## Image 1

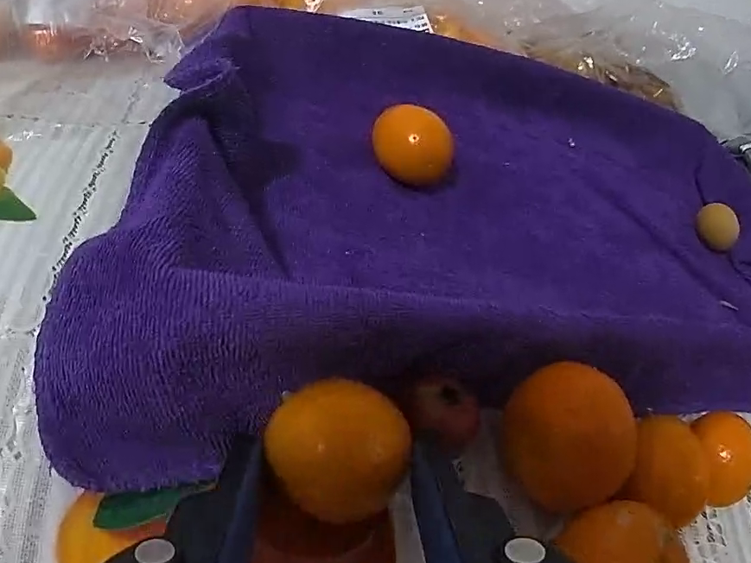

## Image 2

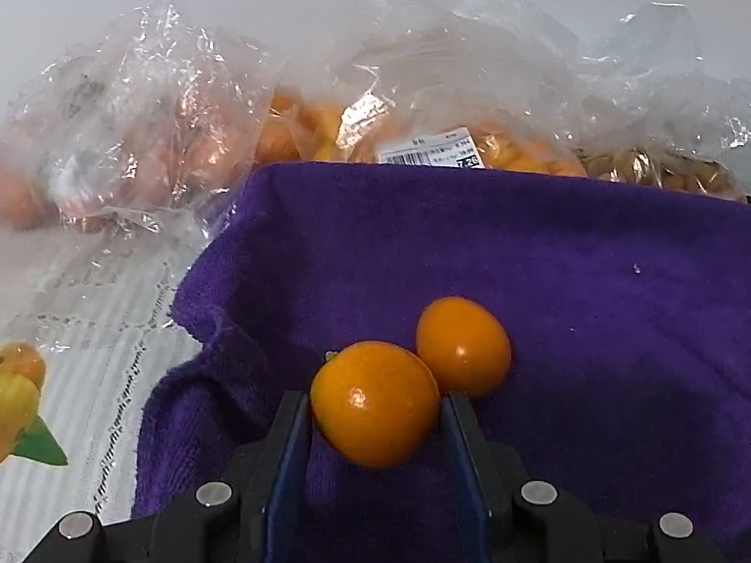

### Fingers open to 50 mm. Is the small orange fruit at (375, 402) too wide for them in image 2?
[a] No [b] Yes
[a] No

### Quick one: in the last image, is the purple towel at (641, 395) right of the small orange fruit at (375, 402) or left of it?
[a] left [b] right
[b] right

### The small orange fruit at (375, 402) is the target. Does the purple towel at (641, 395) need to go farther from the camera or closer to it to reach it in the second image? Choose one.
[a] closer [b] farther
[a] closer

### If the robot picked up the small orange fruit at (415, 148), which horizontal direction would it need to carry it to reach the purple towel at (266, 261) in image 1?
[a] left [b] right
[a] left

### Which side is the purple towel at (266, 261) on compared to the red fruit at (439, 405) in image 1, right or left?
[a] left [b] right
[a] left

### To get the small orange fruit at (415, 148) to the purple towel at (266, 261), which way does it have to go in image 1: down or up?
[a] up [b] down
[b] down

